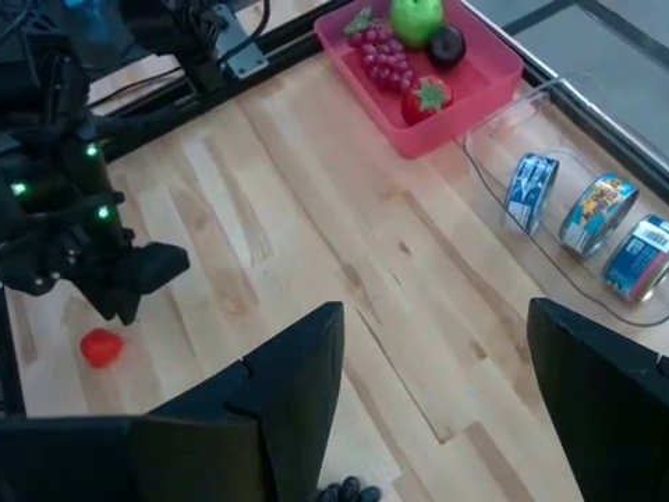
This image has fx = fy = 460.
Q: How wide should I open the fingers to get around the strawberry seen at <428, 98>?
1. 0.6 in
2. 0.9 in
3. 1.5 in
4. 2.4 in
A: 4. 2.4 in
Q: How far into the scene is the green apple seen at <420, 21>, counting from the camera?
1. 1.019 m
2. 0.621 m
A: 2. 0.621 m
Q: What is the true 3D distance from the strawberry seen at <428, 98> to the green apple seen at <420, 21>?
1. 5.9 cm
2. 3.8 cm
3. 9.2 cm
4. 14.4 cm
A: 4. 14.4 cm
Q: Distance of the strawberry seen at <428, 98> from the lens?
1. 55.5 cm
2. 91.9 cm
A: 1. 55.5 cm
